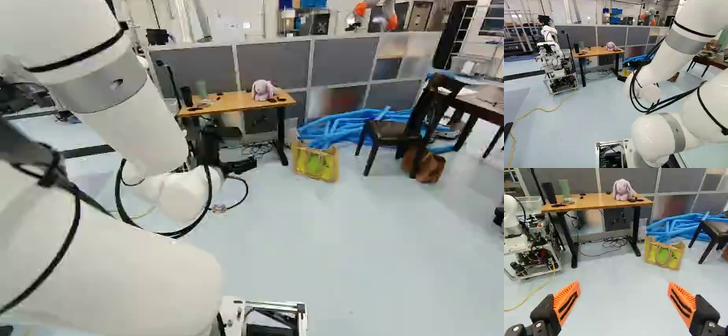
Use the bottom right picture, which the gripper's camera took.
The physical width of the plush rabbit at pixel (623, 190) comes out to 0.2 m.
In the depth comparison of the yellow bag at pixel (664, 254) and the wooden table at pixel (595, 201), the closer one is the wooden table.
